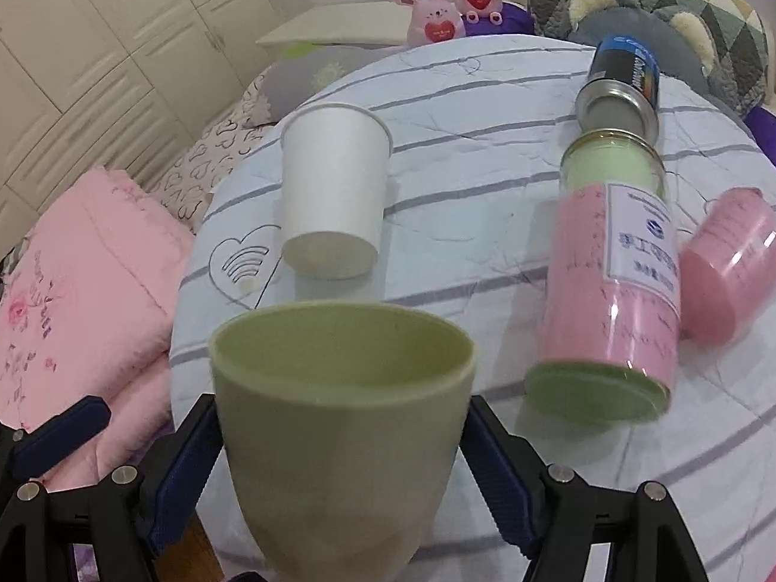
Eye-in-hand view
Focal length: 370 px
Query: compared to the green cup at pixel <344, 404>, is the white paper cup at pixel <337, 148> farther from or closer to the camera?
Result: Farther.
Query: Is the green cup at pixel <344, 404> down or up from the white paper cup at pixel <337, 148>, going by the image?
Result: Down.
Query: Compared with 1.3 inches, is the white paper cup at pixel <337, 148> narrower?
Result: No.
